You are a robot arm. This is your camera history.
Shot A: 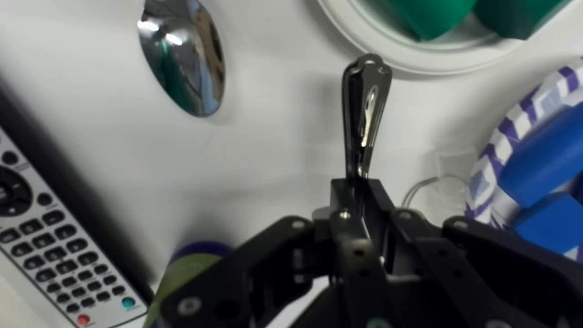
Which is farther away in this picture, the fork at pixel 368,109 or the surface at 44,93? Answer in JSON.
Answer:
{"answer": "surface at 44,93"}
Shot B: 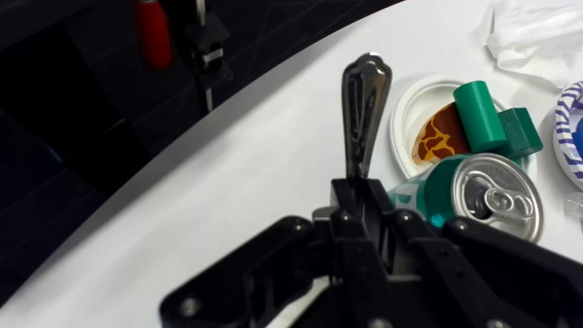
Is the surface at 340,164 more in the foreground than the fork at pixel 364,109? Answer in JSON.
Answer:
{"answer": false}
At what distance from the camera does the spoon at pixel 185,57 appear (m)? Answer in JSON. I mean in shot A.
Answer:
{"answer_m": 0.152}
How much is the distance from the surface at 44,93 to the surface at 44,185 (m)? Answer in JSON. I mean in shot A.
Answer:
{"answer_m": 0.051}
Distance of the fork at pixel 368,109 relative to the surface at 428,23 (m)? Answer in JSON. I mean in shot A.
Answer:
{"answer_m": 0.050}
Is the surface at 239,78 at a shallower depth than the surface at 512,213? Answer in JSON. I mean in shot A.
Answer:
{"answer": true}
